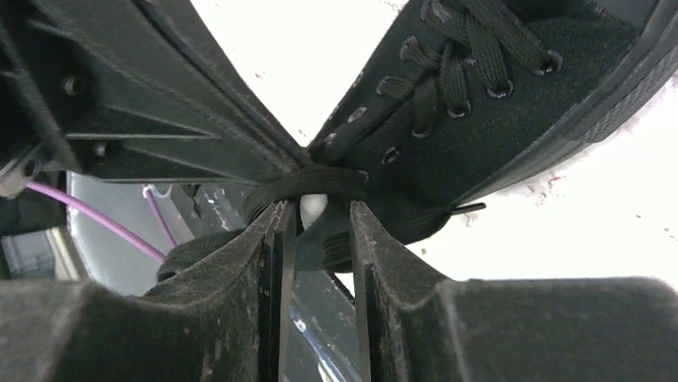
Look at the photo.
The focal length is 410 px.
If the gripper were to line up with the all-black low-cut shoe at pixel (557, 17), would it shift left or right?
The answer is right.
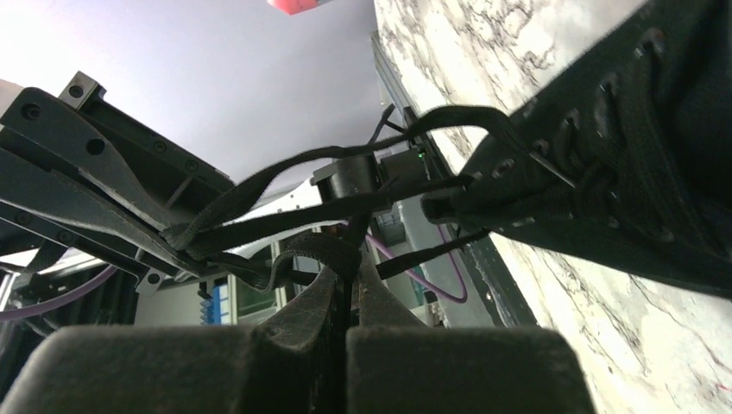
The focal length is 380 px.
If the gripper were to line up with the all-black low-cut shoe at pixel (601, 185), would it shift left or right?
The answer is right.
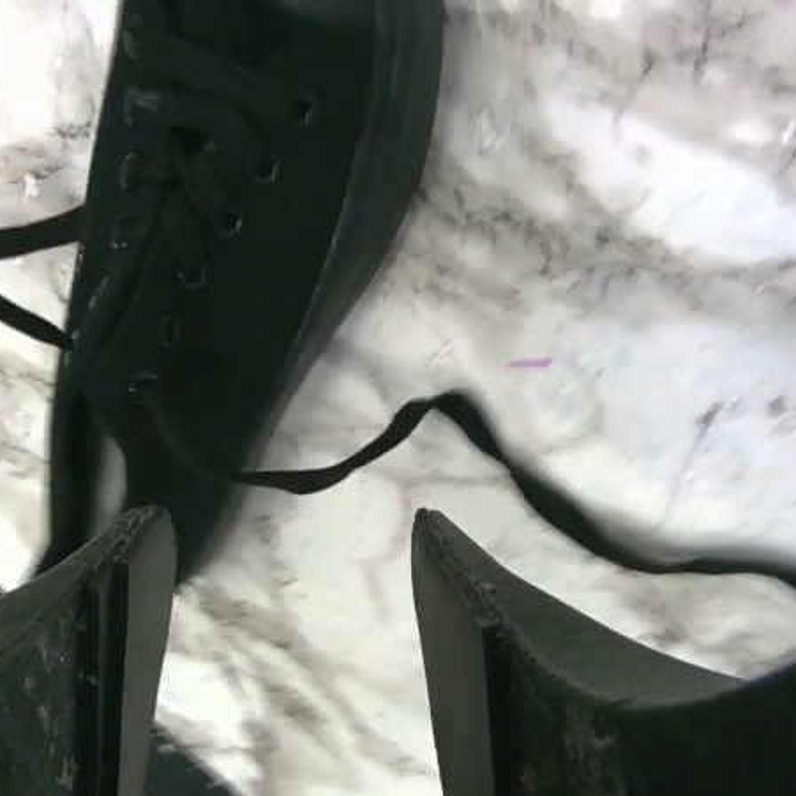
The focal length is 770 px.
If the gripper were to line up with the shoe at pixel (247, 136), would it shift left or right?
The answer is left.
